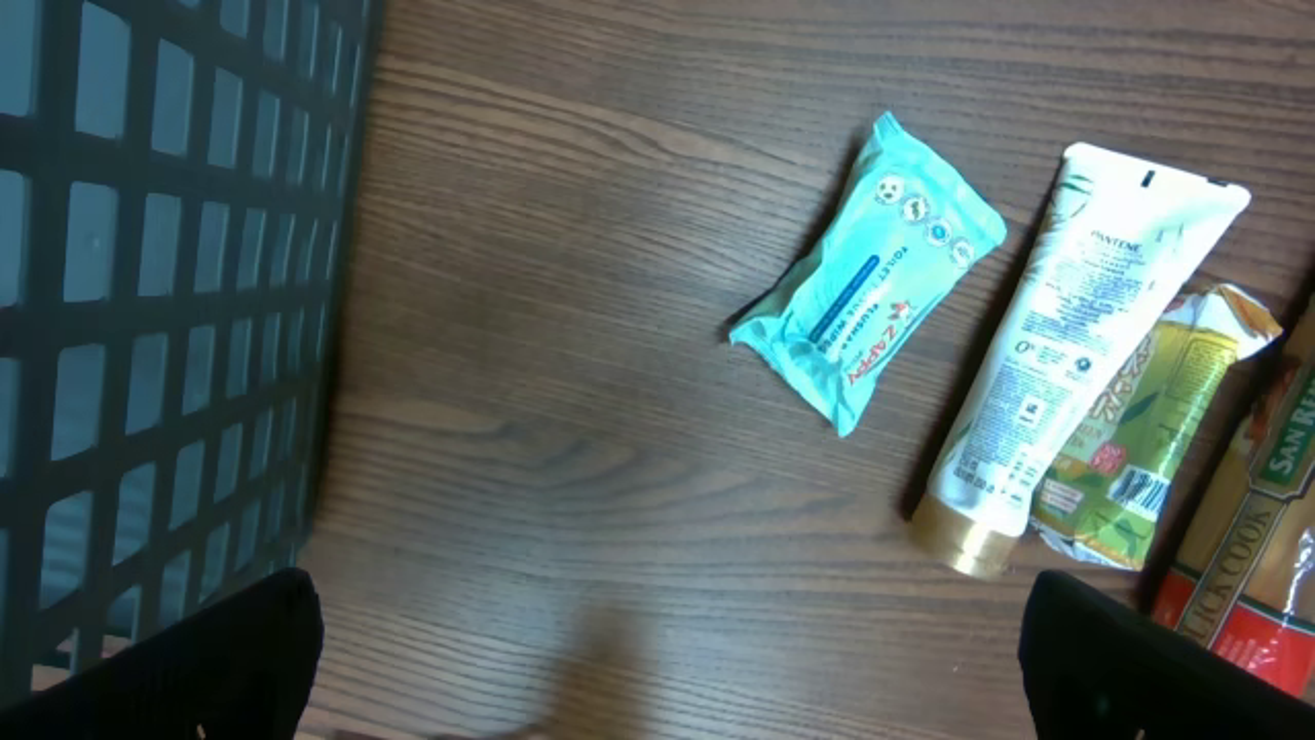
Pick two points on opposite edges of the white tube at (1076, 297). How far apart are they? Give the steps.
True size ~ 21.0 cm
Edges: (916, 537), (1164, 166)
Size in the image = sqrt((1164 - 916)**2 + (537 - 166)**2) = 446 px
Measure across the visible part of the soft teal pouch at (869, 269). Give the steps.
True size ~ 12.3 cm
Edges: (785, 376), (951, 167)
Size in the image = sqrt((951 - 785)**2 + (376 - 167)**2) = 267 px
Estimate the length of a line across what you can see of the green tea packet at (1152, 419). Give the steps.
True size ~ 14.0 cm
Edges: (1072, 556), (1232, 286)
Size in the image = sqrt((1232 - 1072)**2 + (556 - 286)**2) = 314 px
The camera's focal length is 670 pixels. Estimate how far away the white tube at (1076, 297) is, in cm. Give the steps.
Distance = focal length * true size / size in the image = 670 * 21.0 / 446 = 31.5 cm
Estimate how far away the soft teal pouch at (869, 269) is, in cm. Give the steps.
Distance = focal length * true size / size in the image = 670 * 12.3 / 267 = 30.9 cm
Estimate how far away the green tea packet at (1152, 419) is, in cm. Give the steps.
Distance = focal length * true size / size in the image = 670 * 14.0 / 314 = 29.9 cm
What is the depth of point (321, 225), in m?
0.27
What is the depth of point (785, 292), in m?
0.31
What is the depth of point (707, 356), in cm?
34.4
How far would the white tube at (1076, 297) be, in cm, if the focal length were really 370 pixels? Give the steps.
Distance = focal length * true size / size in the image = 370 * 21.0 / 446 = 17.4 cm
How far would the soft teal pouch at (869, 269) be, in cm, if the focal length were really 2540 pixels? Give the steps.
Distance = focal length * true size / size in the image = 2540 * 12.3 / 267 = 117.0 cm
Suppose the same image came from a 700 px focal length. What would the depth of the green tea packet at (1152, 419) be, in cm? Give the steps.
Distance = focal length * true size / size in the image = 700 * 14.0 / 314 = 31.2 cm
